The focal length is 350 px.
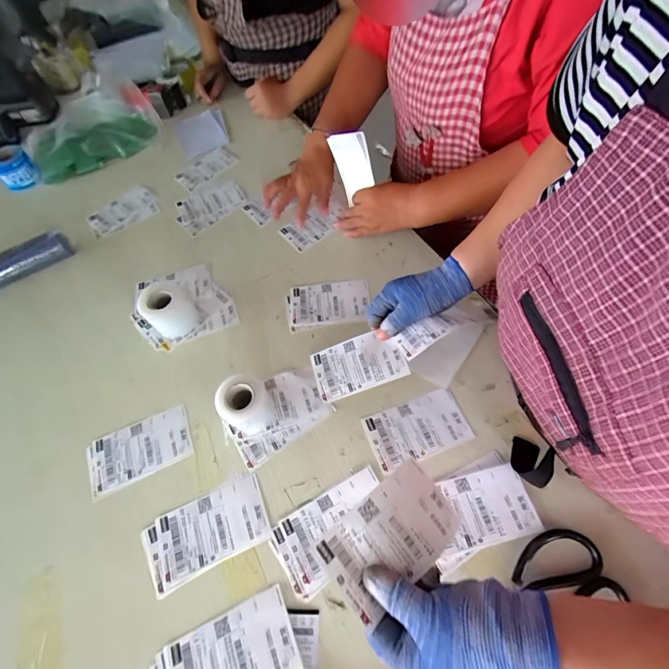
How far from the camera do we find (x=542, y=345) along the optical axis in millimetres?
280

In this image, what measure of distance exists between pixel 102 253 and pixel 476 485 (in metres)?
0.68

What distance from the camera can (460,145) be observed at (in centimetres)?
52.1

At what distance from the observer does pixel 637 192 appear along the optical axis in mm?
203

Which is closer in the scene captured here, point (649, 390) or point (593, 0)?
point (649, 390)

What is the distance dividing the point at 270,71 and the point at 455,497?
84.6 cm

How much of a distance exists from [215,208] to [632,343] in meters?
0.66

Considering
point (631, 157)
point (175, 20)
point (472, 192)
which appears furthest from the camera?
point (175, 20)

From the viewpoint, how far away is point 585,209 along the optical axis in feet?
0.76

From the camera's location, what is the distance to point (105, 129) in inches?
27.53

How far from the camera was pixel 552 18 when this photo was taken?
367mm

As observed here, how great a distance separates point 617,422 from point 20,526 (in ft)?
2.04

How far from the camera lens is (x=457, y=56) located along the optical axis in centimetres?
44.4

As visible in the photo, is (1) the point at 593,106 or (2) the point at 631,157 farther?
(1) the point at 593,106

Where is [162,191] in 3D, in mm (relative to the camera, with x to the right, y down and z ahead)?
(-343, -285, 689)

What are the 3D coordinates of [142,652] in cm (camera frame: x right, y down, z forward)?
(-20.0, 33.2, 36.1)

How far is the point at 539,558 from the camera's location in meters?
0.37

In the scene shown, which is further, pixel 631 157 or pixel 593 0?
pixel 593 0

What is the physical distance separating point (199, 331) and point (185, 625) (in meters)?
0.37

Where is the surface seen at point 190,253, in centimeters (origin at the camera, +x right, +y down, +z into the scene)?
(-25.4, -14.3, 60.9)

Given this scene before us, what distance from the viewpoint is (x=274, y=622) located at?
0.37m

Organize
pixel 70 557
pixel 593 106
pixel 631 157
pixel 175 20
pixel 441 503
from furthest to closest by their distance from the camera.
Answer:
pixel 175 20 → pixel 70 557 → pixel 441 503 → pixel 593 106 → pixel 631 157

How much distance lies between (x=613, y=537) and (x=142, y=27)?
1.30m
